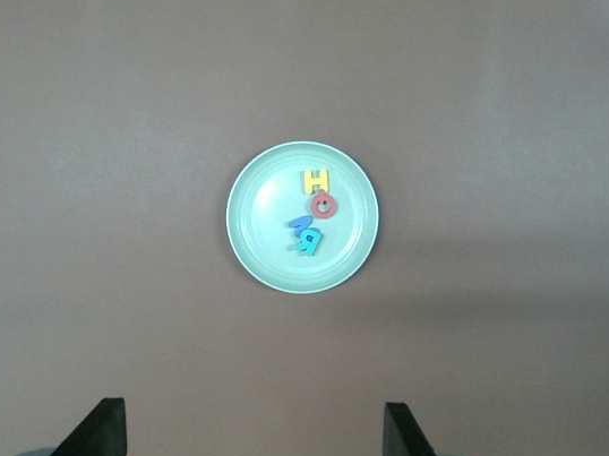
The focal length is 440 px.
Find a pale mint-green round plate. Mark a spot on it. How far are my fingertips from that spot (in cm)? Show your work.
Where the fingertips would meet: pixel (255, 424), depth ≈ 16.4 cm
Pale mint-green round plate: pixel (268, 197), depth ≈ 59.3 cm
Ahead = object depth - fingertip depth = 59.3 - 16.4 = 42.9 cm
Right of the fingertips ≈ -0.9 cm
Down from the fingertips ≈ -14.4 cm
Straight-line distance = √(ahead² + right² + down²) = √(42.9² + (-0.9)² + (-14.4)²) = 45.3 cm
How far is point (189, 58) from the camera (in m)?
0.58
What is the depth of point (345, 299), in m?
0.61
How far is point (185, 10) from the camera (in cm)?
56.9
